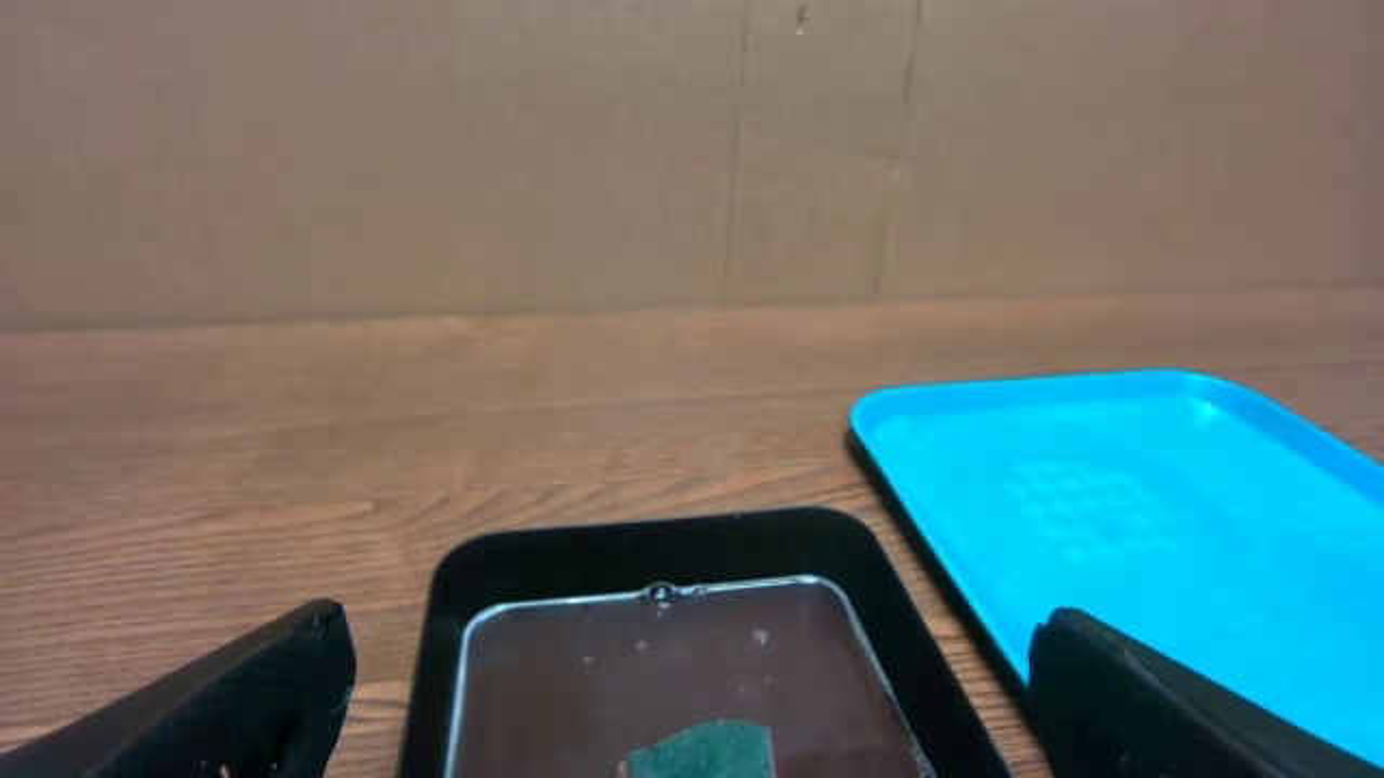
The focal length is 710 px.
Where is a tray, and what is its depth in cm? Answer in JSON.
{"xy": [781, 575], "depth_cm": 33.7}
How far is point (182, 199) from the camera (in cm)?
52.4
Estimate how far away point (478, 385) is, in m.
0.497
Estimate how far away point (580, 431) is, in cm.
45.2
